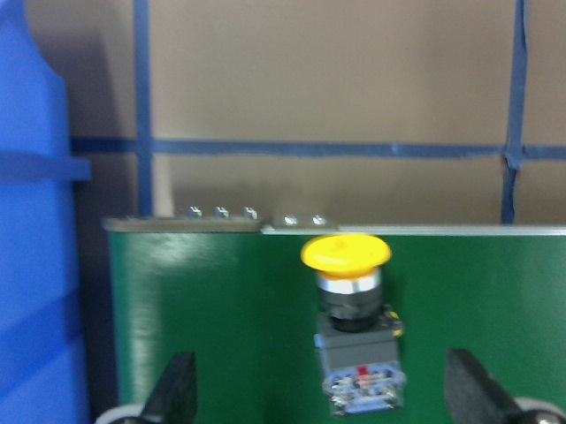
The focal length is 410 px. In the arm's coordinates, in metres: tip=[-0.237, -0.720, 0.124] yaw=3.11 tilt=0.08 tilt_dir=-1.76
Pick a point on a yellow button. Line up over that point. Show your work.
Yellow button: pixel (340, 255)
Where the gripper would land: (309, 322)
Offset right in the image ≈ 0.015 m
Offset up in the image ≈ 0.035 m
Image right, in the arm's axes = (cos(yaw), sin(yaw)) = (cos(3.11), sin(3.11)) = (-1.000, 0.032)
Image up, in the arm's axes = (-sin(yaw), cos(yaw)) = (-0.032, -1.000)
Move = offset right × image right + offset up × image up = 0.015 × (-1.000, 0.032) + 0.035 × (-0.032, -1.000) = (-0.016, -0.035) m
Goal = tip + move = (-0.237, -0.720) + (-0.016, -0.035) = (-0.253, -0.755) m
Length of the move = √((-0.016)² + (-0.035)²) = 0.038 m
Lined up before the move (within 0.02 m)? 0.038 ≥ 0.02, so no
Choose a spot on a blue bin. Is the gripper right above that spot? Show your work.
Blue bin: pixel (42, 351)
Where the gripper would land: (309, 322)
Offset right in the image ≈ -0.146 m
Offset up in the image ≈ -0.019 m
Image right, in the arm's axes = (cos(yaw), sin(yaw)) = (cos(3.11), sin(3.11)) = (-1.000, 0.032)
Image up, in the arm's axes = (-sin(yaw), cos(yaw)) = (-0.032, -1.000)
Move = offset right × image right + offset up × image up = -0.146 × (-1.000, 0.032) + (-0.019) × (-0.032, -1.000) = (0.147, 0.014) m
Goal = tip + move = (-0.237, -0.720) + (0.147, 0.014) = (-0.090, -0.706) m
Length of the move = √(0.147² + 0.014²) = 0.148 m
Lined up (within 0.02 m)? 0.148 ≥ 0.02, so no
